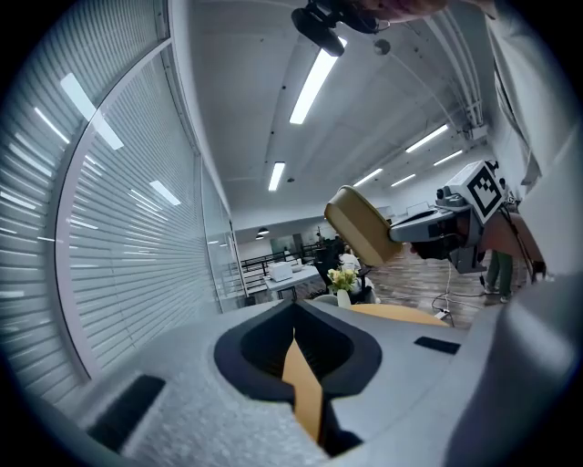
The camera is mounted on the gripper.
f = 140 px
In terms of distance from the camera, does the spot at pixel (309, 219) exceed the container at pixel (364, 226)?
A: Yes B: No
A
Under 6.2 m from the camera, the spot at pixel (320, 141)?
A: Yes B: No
A
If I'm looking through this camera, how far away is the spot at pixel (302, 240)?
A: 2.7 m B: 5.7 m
B
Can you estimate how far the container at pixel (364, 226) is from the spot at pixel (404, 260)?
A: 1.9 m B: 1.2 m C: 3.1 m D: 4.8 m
D
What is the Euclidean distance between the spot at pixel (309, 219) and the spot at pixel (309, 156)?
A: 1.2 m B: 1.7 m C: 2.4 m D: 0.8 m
C
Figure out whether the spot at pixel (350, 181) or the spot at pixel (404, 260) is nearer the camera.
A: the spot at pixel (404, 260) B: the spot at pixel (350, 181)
A
